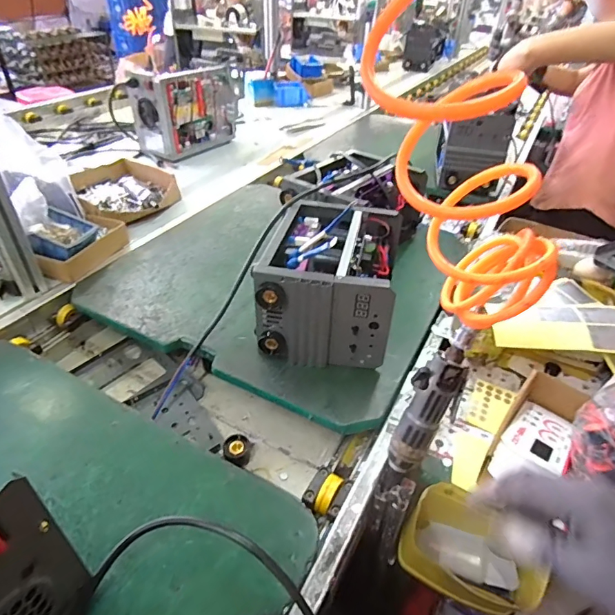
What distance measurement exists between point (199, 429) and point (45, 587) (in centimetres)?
31.3

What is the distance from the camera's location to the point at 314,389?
0.62 metres

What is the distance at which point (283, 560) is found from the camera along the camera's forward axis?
0.44 m

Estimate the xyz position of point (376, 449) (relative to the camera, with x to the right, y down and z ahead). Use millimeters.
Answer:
(86, 177, 544)

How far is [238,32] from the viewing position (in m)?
2.04

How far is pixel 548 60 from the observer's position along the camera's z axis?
42.61 inches

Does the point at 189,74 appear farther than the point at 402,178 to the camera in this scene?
Yes

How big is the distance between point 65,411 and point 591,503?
0.58m

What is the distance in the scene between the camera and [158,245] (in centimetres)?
90.5

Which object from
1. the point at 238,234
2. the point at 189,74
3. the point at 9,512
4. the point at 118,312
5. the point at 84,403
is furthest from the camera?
the point at 189,74

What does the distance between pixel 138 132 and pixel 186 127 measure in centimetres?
13.6

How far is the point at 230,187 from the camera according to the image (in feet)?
3.71

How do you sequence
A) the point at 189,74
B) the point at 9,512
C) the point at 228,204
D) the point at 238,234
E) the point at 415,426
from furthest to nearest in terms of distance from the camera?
the point at 189,74, the point at 228,204, the point at 238,234, the point at 415,426, the point at 9,512

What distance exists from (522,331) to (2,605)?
0.62 metres

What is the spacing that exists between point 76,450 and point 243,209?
675 mm

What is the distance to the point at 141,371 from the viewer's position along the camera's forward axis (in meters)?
0.74

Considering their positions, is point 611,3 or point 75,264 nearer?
point 75,264

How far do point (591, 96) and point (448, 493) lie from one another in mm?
1097

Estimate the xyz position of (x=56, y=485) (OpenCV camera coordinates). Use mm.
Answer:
(-284, 202, 497)

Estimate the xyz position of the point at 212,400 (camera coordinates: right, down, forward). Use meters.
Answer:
(-0.151, 0.148, 0.700)

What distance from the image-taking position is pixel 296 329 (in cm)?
61.9

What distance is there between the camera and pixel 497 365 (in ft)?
2.17

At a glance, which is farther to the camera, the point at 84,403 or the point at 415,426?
the point at 84,403
